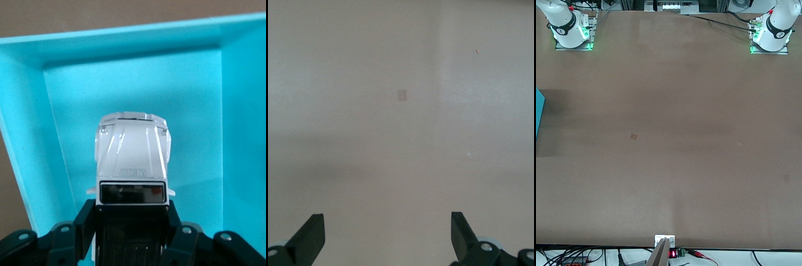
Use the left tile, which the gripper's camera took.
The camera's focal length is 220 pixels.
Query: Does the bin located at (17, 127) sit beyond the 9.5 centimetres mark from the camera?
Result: Yes
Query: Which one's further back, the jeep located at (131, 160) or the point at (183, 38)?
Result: I think the point at (183, 38).
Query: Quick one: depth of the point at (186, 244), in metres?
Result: Somewhere near 0.101 metres.
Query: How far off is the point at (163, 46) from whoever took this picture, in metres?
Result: I'd say 0.240 metres.
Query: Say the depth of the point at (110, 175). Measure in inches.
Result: 5.2 inches or so.
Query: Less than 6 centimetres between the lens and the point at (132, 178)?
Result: No
